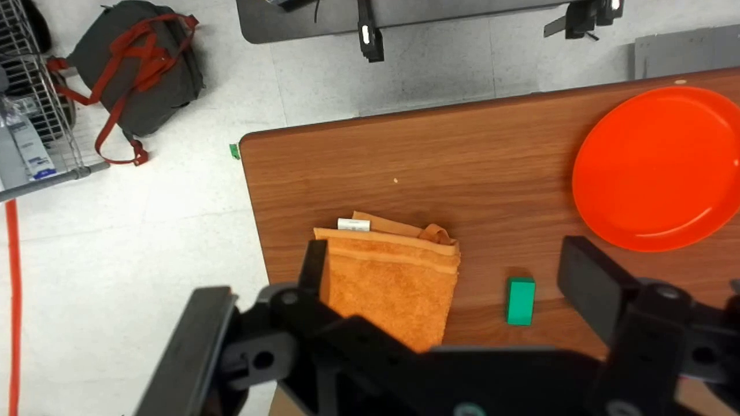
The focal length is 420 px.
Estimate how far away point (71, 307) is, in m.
1.605
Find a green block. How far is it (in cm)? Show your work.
Location: (520, 301)
Opposite edges: (505, 301), (534, 302)
Apparent size = sqrt((534 - 505)**2 + (302 - 301)**2) = 29 px
Actual size ~ 3.5 cm
Distance = focal length * actual size / apparent size = 420 * 3.5 / 29 = 50.7 cm
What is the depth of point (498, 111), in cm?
48.0
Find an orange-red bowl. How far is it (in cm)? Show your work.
Location: (659, 168)
Opposite edges: (655, 89), (655, 252)
Apparent size = 252 - 89 = 163 px
Actual size ~ 18.7 cm
Distance = focal length * actual size / apparent size = 420 * 18.7 / 163 = 48.2 cm
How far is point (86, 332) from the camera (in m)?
1.633
